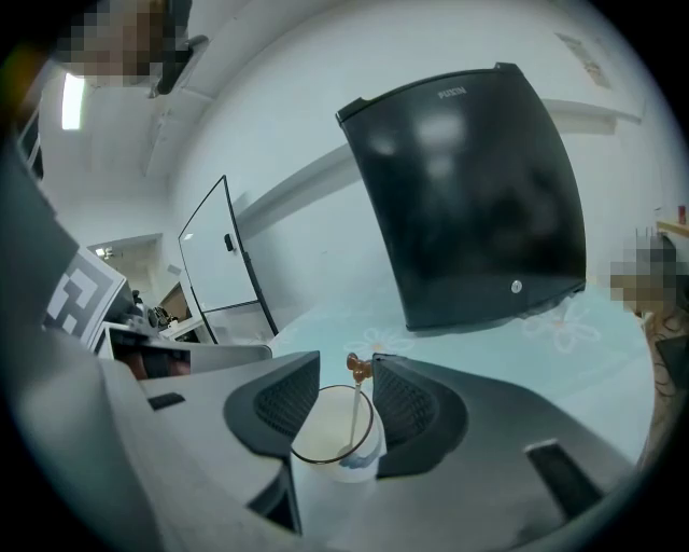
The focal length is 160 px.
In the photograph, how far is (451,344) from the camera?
252 mm

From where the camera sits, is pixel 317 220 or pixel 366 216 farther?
pixel 317 220

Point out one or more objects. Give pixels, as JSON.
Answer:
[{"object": "cup", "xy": [334, 431]}, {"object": "spoon", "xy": [355, 405]}]

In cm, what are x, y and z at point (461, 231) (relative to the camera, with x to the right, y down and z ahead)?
(18.2, -6.7, 21.9)

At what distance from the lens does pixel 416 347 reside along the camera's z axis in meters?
0.282

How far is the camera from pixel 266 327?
149.8 centimetres

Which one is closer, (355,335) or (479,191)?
(479,191)

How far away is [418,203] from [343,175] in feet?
2.640

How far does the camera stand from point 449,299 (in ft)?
0.834

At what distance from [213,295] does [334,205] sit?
4.253 feet

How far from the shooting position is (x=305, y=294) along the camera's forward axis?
3.963 ft

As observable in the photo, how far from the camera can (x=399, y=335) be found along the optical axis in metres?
0.337

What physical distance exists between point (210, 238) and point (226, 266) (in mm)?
290

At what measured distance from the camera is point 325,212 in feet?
3.213

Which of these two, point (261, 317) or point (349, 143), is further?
point (261, 317)

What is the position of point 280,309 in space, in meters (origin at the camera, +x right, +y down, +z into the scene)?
(-0.570, 0.313, 1.358)

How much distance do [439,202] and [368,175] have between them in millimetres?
126

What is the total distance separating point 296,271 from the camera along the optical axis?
117.8 centimetres
